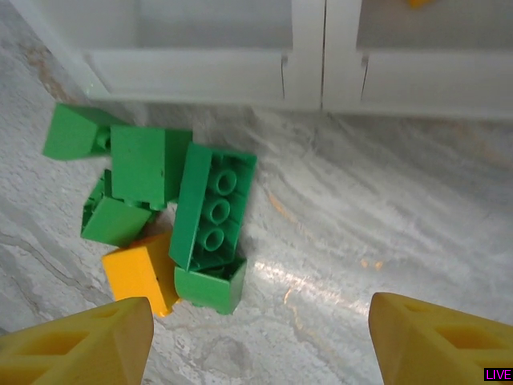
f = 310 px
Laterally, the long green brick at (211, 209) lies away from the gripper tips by 2.4 centimeters left.
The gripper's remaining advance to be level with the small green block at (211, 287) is 5.7 centimeters.
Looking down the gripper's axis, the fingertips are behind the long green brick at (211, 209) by 7.1 centimeters.
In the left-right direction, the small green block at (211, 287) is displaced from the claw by 2.5 centimeters left.
